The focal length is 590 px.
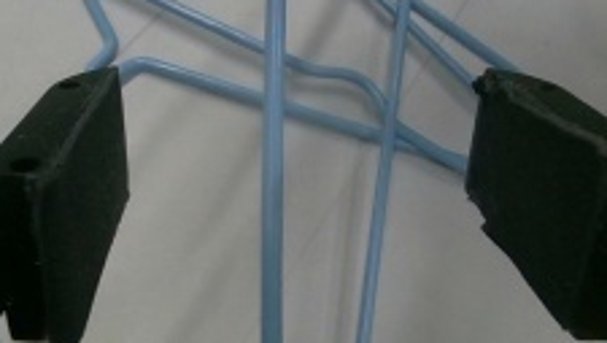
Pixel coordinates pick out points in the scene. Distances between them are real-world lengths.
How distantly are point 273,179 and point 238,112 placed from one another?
2.8 centimetres

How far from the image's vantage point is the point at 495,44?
9.73 inches

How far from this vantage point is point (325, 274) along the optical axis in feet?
0.619

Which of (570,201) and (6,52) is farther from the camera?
(6,52)

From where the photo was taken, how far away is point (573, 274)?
8.7cm

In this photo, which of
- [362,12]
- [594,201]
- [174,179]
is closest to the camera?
[594,201]

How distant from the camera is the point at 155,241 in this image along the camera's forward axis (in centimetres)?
17.9

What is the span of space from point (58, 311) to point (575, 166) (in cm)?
7.6

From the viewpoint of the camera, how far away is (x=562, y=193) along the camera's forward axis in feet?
0.293

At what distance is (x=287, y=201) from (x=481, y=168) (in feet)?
0.309

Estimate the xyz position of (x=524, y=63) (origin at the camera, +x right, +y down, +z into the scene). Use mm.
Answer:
(90, -45, 247)

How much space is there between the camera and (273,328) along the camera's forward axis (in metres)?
0.178

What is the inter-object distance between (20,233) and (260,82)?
0.147 m

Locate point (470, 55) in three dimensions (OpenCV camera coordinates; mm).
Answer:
(67, -47, 242)

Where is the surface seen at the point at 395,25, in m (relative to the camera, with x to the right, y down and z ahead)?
(0.036, -0.059, 0.238)

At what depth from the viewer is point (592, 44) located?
26.0 centimetres

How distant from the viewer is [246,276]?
0.597ft

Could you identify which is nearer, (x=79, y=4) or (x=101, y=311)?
(x=101, y=311)

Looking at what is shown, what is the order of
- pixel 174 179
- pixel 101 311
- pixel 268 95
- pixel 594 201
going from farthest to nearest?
1. pixel 268 95
2. pixel 174 179
3. pixel 101 311
4. pixel 594 201

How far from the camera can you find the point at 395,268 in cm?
19.6

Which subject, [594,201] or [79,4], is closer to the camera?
[594,201]

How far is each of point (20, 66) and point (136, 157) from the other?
5.2 cm
